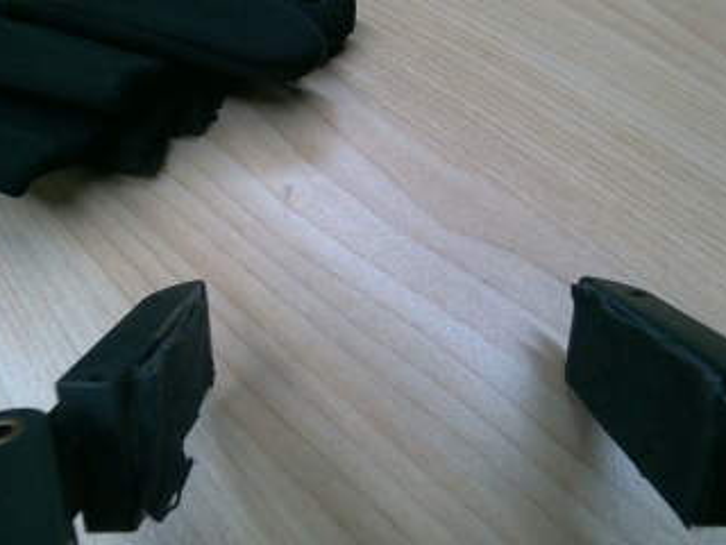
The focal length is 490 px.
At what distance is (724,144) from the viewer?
0.137 metres

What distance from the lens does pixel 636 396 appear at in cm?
7.5

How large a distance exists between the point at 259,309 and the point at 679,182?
113 mm

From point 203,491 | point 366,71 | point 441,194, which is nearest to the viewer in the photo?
point 203,491

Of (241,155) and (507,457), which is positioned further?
(241,155)

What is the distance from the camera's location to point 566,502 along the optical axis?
97 mm

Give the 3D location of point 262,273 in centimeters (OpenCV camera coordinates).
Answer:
(-2.5, 0.0, 12.0)

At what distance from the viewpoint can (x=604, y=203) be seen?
12.9cm

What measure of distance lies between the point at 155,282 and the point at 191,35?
0.213ft

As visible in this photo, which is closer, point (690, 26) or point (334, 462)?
point (334, 462)

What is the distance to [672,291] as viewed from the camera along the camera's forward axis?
11.7cm

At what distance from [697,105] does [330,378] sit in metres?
0.130

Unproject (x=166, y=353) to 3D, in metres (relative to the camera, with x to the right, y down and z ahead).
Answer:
(-0.027, 0.011, 0.067)

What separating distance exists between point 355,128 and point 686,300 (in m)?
0.094

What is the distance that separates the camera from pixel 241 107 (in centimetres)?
14.6

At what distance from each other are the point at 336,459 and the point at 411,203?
0.215ft

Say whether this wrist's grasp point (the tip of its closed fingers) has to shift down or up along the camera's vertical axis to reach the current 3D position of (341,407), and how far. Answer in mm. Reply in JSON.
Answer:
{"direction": "down", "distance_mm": 22}

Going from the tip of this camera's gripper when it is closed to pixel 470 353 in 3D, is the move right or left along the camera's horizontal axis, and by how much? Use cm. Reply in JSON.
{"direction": "right", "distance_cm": 1.9}

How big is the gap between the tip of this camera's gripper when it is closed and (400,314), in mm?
5

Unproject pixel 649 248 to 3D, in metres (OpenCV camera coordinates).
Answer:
(0.070, -0.006, 0.123)

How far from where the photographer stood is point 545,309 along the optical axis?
4.54 inches

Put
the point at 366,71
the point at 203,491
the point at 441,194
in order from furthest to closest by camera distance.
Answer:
the point at 366,71, the point at 441,194, the point at 203,491

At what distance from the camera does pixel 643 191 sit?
0.130 m

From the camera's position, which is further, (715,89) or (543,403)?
(715,89)

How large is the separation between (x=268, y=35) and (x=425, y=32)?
5.7 cm

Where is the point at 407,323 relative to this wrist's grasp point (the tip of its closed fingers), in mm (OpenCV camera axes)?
(5, 5, 1)

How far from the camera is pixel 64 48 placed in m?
0.121
